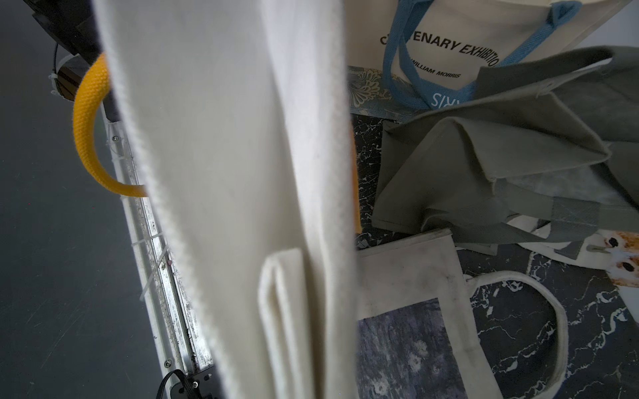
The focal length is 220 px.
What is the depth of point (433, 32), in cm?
27.2
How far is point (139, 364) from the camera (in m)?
0.321
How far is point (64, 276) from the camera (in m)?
0.333
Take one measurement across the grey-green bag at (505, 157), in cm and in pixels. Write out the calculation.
Real size ≈ 22.6 cm
Endpoints: (505, 66), (505, 243)
Size in the image = 243 - 66 = 177 px
